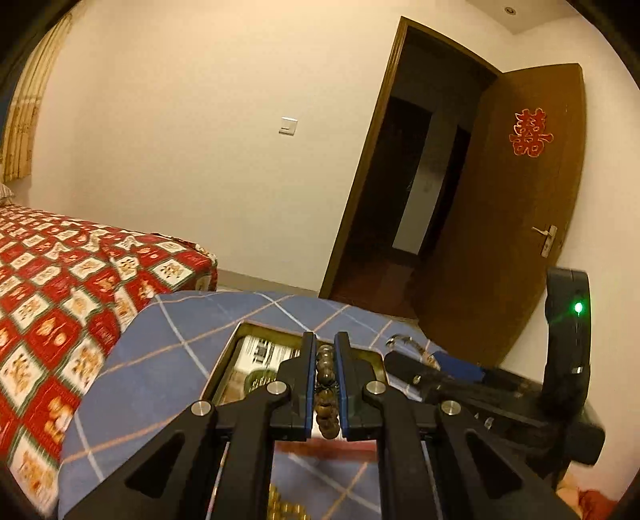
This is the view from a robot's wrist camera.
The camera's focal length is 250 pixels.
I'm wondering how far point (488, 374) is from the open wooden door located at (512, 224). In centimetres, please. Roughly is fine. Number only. 126
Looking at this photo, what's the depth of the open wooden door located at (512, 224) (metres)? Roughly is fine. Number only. 1.00
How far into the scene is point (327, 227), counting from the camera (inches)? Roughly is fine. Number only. 56
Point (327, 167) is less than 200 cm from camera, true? yep
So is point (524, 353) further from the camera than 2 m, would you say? nope
